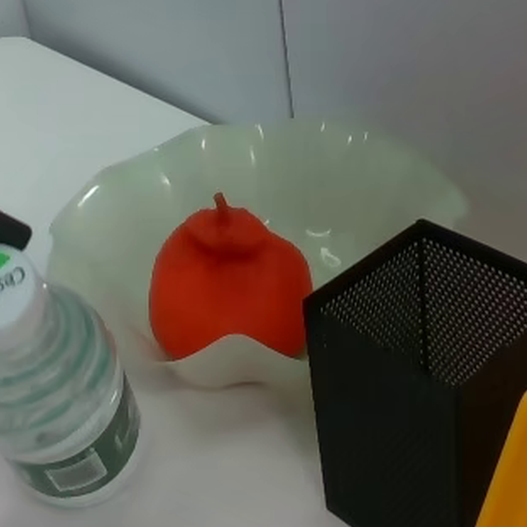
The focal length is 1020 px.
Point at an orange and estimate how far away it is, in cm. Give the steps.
Position in the image: (223, 277)
Edge pixels: (152, 278), (310, 273)
Span in the image = √((310 - 152)² + (278 - 273)²) = 158 px
Real span ≈ 8.1 cm
Depth = focal length · real span / span in the image = 1020 · 8.1 / 158 = 52.3 cm
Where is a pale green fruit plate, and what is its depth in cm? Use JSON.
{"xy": [369, 176], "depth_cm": 58.3}
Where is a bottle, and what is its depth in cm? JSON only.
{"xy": [49, 418], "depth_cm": 42.1}
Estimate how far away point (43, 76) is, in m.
0.875
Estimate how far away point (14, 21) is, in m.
0.994
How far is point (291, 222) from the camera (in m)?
0.613
